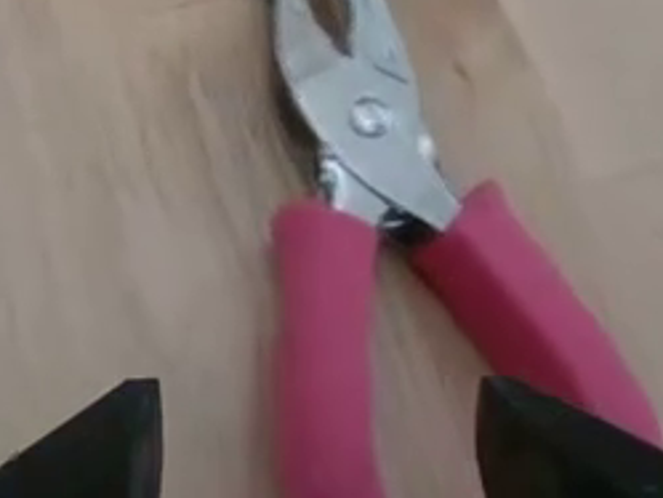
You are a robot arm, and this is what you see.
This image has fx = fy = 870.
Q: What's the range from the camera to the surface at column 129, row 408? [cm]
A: 9.2 cm
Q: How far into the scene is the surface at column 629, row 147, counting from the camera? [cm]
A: 18.4 cm
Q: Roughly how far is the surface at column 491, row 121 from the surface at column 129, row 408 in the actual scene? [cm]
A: 11.0 cm
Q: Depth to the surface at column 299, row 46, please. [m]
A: 0.164 m
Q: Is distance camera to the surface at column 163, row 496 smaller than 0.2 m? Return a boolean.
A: True
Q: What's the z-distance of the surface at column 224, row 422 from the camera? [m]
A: 0.141 m
